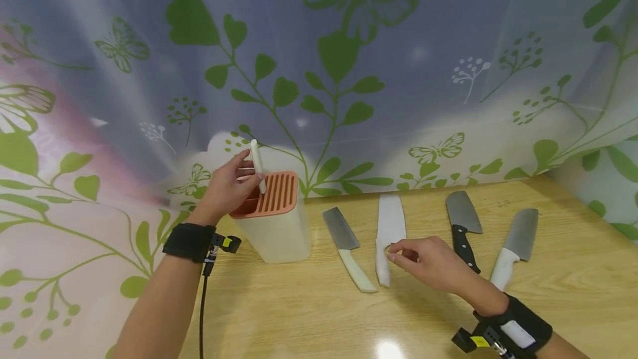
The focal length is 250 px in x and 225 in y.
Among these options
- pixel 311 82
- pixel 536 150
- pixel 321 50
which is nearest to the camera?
pixel 321 50

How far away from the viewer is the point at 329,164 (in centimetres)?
60.1

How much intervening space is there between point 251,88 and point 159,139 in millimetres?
222

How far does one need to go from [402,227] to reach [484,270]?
0.183 m

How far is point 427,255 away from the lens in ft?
1.221

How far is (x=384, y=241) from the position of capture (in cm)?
58.3

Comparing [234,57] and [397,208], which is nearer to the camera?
[234,57]

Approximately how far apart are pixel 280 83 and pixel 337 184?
31.0 cm

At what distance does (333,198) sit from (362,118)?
305 millimetres

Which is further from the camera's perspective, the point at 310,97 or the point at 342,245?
the point at 342,245

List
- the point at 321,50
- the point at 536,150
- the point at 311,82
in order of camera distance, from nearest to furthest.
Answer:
1. the point at 321,50
2. the point at 311,82
3. the point at 536,150

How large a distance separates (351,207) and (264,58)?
0.450 metres

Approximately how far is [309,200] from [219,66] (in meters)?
0.442

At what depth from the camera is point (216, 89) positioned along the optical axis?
492 mm

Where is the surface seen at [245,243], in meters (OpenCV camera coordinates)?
(-0.185, 0.179, 0.632)

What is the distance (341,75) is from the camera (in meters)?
0.431

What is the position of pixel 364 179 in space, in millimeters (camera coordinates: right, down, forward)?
(116, 1, 637)

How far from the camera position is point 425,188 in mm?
698

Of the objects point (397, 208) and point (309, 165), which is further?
point (397, 208)

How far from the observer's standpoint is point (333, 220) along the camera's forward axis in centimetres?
65.9

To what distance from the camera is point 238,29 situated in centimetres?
38.7

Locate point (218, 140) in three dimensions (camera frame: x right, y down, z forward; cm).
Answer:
(-23.5, -10.2, 58.8)

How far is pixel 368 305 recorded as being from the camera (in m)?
0.479
